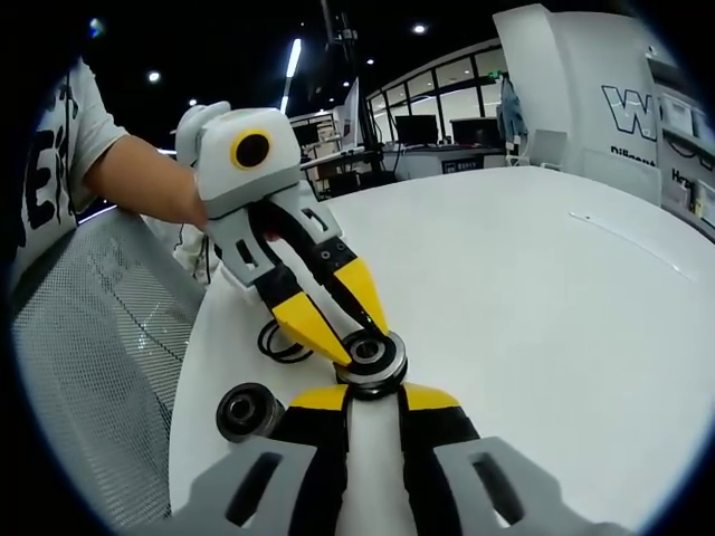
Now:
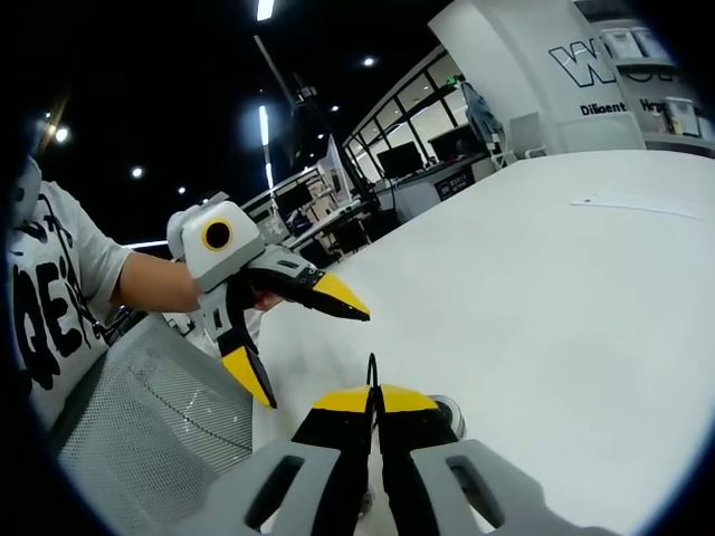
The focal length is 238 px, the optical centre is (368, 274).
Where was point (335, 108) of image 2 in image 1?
[370, 62]
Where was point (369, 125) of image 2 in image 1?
[397, 88]
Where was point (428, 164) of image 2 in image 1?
[442, 142]
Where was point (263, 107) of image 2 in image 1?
[298, 40]
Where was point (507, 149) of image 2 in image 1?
[525, 154]
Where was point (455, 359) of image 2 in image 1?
[414, 308]
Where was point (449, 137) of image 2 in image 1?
[472, 124]
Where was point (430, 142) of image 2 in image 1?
[452, 122]
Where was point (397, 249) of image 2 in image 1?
[386, 201]
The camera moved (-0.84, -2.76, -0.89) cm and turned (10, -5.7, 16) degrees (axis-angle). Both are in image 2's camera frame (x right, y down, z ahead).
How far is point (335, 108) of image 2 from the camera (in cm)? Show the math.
In image 1: (370, 62)
Lens distortion: too large to triangulate
Depth ≈ 305.1 cm
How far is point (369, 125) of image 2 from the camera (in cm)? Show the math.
In image 1: (397, 88)
Lens distortion: too large to triangulate
Depth ≈ 351.7 cm
